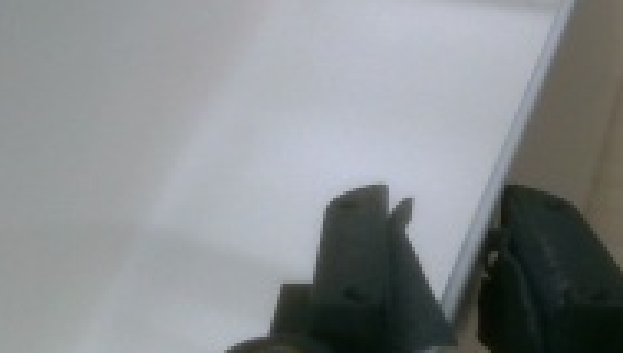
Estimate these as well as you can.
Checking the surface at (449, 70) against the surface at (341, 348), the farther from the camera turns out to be the surface at (449, 70).
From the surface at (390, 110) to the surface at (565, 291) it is 21.9 cm.
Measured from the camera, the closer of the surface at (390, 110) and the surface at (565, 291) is the surface at (565, 291).
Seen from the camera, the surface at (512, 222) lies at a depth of 9.2 cm.
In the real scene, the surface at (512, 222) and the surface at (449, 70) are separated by 20.8 cm, point to point.
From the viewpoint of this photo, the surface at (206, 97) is 31.4 cm away.
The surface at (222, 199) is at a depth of 28.8 cm.
